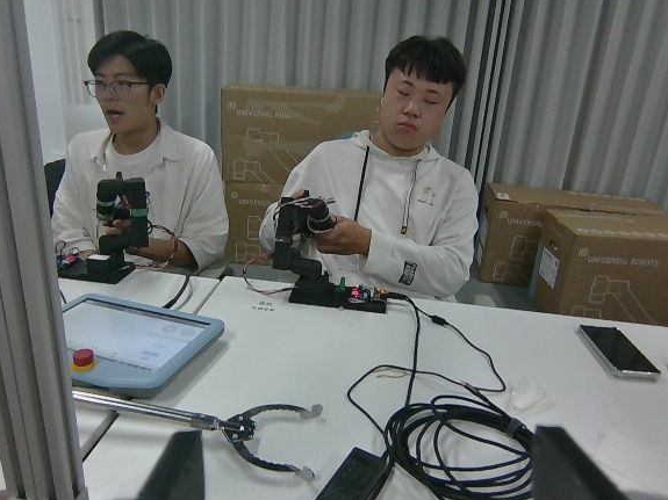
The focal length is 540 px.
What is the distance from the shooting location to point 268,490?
64.2 cm

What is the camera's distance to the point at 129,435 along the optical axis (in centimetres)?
70.9

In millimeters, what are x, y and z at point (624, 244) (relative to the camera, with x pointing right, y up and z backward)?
(1295, 26, -2428)

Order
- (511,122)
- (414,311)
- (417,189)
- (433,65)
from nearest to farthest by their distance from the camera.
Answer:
(414,311)
(433,65)
(417,189)
(511,122)

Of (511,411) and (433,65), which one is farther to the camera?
(433,65)

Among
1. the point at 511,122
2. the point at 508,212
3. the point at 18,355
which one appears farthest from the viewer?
the point at 511,122

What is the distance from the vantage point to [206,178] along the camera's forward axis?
146.3 centimetres

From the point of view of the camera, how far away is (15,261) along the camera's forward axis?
15.52 inches

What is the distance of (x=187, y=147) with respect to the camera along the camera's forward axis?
1460 mm

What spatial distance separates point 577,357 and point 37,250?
88.6 cm

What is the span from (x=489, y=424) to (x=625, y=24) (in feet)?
9.49

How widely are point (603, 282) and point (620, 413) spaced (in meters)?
1.85

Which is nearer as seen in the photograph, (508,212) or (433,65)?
(433,65)

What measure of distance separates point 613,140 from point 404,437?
293.2 cm

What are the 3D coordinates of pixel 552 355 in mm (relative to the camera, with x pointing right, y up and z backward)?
(388, -188, -968)

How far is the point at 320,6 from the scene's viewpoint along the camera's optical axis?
2.96 meters

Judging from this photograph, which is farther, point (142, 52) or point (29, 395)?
point (142, 52)

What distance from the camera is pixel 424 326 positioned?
3.388 ft

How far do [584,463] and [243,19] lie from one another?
3281mm

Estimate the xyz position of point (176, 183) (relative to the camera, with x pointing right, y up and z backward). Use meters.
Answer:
(-0.419, 0.176, -1.425)

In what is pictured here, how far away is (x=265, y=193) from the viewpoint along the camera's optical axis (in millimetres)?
2889

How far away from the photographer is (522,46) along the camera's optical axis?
294.3 centimetres

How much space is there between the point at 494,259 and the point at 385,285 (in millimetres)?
1784
